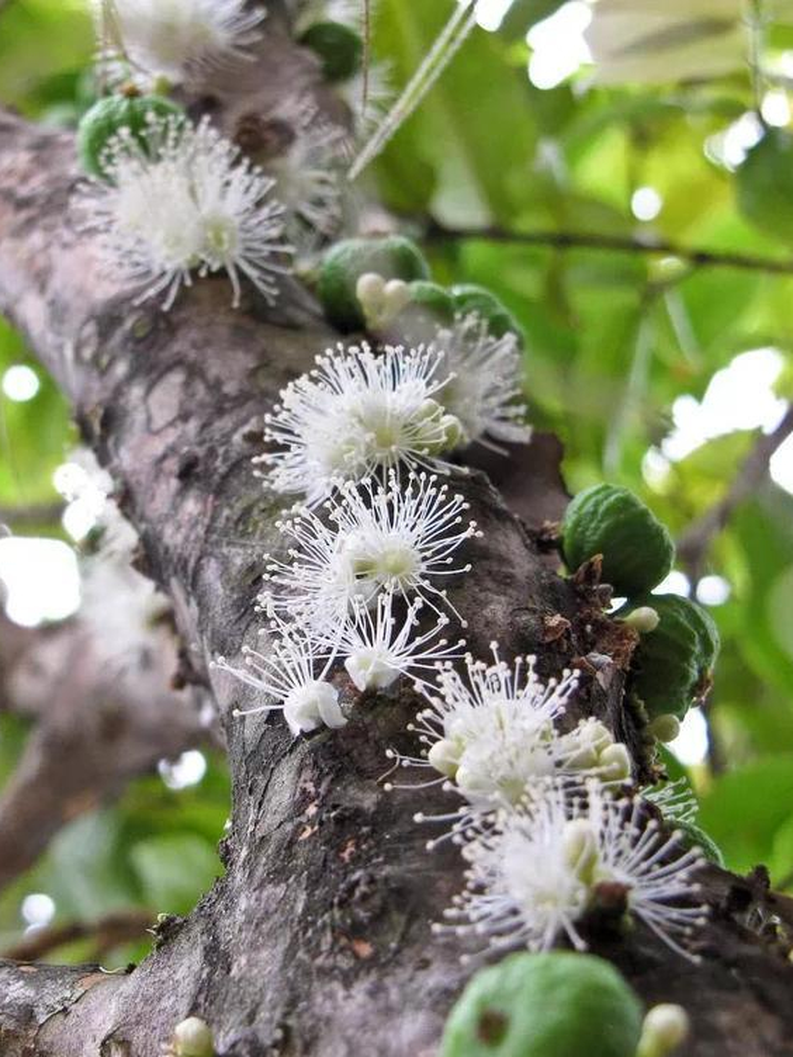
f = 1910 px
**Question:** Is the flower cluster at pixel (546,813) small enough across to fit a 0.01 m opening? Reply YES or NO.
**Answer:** NO.

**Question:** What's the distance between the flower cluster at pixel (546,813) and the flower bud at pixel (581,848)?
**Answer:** roughly 0.8 cm

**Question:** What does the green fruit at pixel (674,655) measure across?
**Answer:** I'd put it at 1.3 cm.

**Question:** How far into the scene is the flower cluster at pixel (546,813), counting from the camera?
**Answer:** 23.7 cm or so.

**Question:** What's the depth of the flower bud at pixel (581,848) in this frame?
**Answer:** Close to 23.1 cm.

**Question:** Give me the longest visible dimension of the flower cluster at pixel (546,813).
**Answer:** Looks like 4.6 cm.

